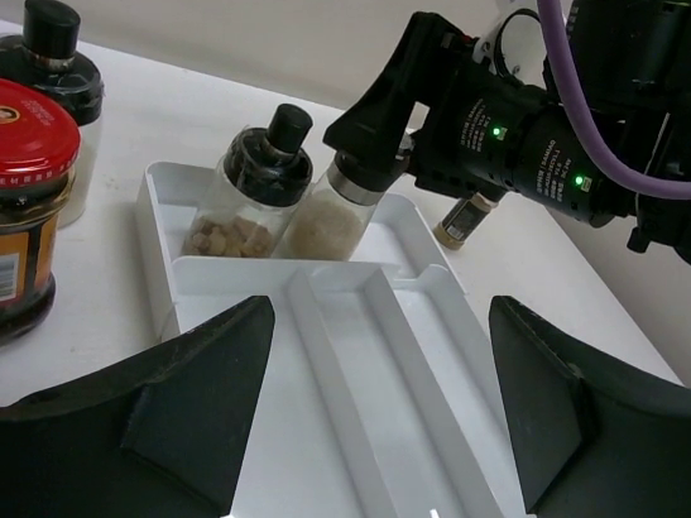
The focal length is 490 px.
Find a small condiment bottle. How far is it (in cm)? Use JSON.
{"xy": [262, 178], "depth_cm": 32.0}
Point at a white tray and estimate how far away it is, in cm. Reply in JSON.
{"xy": [392, 446], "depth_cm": 35.7}
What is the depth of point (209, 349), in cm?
10.1
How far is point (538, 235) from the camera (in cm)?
75.8
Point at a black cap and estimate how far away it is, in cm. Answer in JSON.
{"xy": [52, 24], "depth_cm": 25.8}
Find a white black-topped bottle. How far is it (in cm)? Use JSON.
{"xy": [41, 58], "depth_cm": 26.6}
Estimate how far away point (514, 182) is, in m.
0.280
